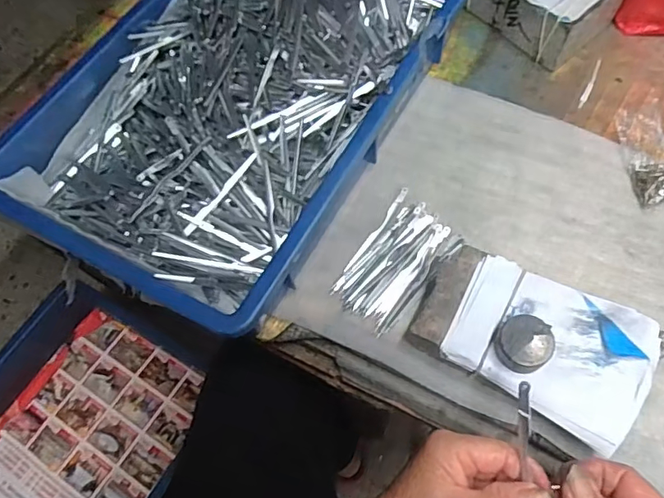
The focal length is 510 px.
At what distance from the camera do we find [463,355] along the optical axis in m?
0.37

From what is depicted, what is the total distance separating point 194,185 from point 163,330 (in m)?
0.44

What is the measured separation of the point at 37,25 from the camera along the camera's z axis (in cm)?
131.2

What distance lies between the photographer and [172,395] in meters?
0.68

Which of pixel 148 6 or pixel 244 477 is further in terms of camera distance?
pixel 244 477

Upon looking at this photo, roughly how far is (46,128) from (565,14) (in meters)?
0.49

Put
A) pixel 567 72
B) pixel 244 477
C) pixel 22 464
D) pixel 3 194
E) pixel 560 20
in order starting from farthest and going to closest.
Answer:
pixel 22 464 → pixel 244 477 → pixel 567 72 → pixel 560 20 → pixel 3 194

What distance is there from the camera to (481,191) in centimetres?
47.1

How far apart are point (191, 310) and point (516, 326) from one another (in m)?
0.23

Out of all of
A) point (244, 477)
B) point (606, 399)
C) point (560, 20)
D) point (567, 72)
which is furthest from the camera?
point (244, 477)

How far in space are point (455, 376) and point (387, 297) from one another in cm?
8.5

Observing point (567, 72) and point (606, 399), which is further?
point (567, 72)

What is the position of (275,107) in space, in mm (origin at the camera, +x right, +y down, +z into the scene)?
(-50, -130, 470)

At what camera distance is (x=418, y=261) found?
439 millimetres

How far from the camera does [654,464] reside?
357mm

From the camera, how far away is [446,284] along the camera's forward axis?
1.298ft

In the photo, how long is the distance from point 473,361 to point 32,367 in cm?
58.4

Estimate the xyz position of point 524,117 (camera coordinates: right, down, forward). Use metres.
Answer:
(0.194, -0.131, 0.498)

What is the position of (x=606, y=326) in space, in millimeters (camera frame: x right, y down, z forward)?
(203, 58, 362)

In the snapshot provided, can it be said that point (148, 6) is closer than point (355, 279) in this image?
No

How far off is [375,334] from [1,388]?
0.51m

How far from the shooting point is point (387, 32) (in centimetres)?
48.5

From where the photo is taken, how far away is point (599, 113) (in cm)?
49.1
